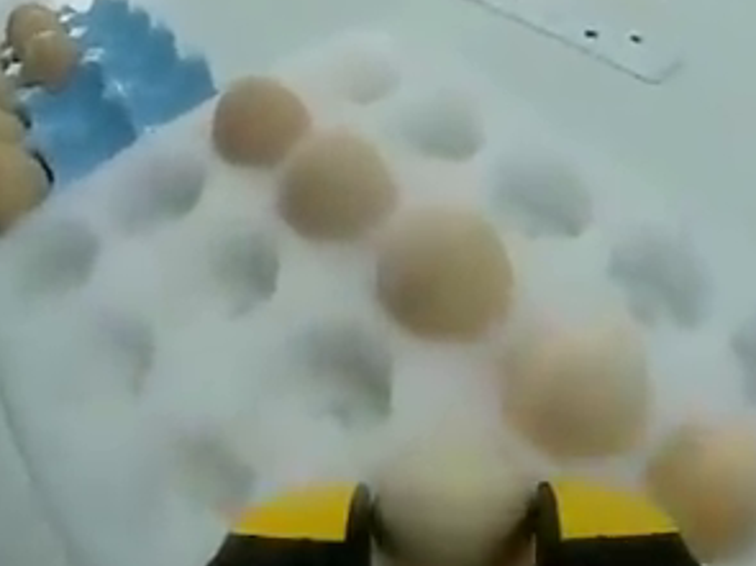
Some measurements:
Jaw opening for the tan egg at 442,259, in millimetres? Format: JSON

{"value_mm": 42}

Let me know the depth of the tan egg at 442,259. Report lengths in millimetres. Format: JSON

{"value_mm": 159}

Of the brown egg at 260,113 and the blue egg tray at 129,85, which is a longer way from the camera? Format: JSON

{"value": "blue egg tray"}

